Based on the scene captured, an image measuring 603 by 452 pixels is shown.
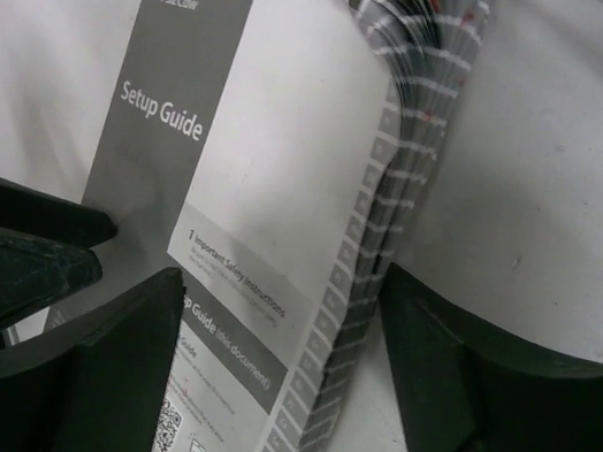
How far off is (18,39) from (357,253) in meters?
0.333

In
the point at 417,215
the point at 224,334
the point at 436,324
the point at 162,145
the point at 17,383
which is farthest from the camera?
the point at 162,145

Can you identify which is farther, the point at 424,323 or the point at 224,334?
the point at 224,334

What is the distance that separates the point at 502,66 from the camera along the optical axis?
13.3 cm

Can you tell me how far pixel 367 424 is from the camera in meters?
0.154

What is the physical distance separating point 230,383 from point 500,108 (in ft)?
0.428

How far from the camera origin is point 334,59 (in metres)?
0.156

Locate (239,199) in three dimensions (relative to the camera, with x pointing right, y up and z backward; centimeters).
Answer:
(-2.4, 1.0, -17.7)

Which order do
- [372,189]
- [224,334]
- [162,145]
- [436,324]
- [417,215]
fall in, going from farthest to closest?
1. [162,145]
2. [224,334]
3. [417,215]
4. [372,189]
5. [436,324]

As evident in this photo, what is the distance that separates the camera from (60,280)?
0.563 feet

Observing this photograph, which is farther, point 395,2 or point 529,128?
point 529,128

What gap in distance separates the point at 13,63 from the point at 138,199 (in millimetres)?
202

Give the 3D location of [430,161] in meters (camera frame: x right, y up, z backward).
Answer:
(0.036, 0.018, -0.127)

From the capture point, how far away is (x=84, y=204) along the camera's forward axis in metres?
0.259

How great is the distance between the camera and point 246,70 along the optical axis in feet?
0.599

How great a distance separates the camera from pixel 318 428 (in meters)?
0.149

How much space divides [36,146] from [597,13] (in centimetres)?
31.6

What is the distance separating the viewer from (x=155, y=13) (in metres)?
0.223

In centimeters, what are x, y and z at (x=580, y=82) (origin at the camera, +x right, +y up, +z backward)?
(7.5, 3.9, -12.2)

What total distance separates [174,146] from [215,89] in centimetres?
3.5

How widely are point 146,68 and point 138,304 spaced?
6.36 inches

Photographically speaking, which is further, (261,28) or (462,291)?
(261,28)

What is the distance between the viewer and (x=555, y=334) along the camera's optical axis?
0.404 feet
